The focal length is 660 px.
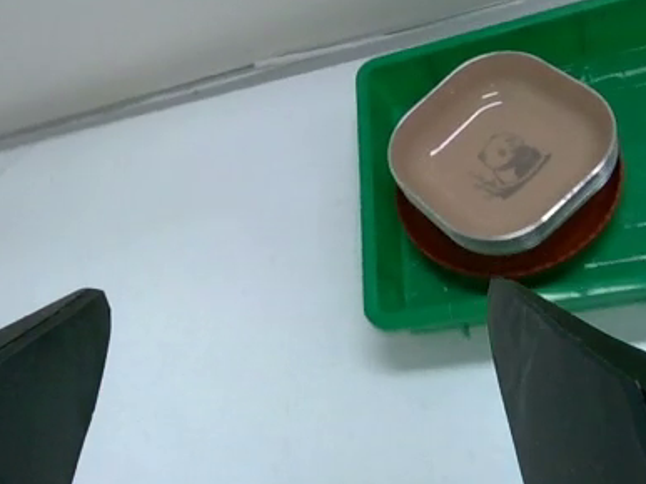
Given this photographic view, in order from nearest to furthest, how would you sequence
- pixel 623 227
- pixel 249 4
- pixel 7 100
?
pixel 623 227, pixel 249 4, pixel 7 100

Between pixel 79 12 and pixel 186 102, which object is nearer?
pixel 79 12

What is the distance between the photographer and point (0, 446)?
0.328 feet

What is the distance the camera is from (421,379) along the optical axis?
48.5 cm

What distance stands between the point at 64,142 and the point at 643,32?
2.060 feet

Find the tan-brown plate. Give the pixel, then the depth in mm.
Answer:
[503, 151], 489 mm

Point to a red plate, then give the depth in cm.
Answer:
(451, 246), 49.1 cm

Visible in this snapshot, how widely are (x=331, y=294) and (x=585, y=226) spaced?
20.4 cm

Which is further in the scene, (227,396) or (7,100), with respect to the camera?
(7,100)

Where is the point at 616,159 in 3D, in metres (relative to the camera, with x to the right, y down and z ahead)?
(0.204, -0.057, 0.454)

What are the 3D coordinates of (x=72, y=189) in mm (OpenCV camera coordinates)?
(-282, -60, 739)

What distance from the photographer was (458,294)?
49.6 cm

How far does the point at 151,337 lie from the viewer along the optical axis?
1.975ft

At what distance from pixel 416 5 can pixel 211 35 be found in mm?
212

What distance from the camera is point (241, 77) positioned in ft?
2.32

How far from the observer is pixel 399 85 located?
0.57 meters

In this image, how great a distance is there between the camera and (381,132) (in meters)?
0.55

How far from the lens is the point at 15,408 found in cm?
10.4

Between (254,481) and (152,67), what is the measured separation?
45.2 centimetres
